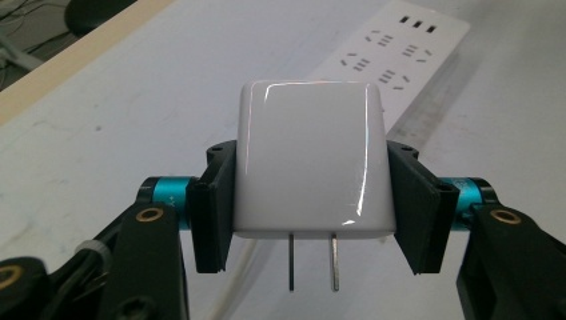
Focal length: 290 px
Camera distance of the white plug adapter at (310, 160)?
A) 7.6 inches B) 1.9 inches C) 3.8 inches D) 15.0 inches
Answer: C
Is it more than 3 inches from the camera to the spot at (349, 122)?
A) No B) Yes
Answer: B
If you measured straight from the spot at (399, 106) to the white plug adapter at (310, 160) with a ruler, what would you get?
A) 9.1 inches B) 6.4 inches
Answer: B
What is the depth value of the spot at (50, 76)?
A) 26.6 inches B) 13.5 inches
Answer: B
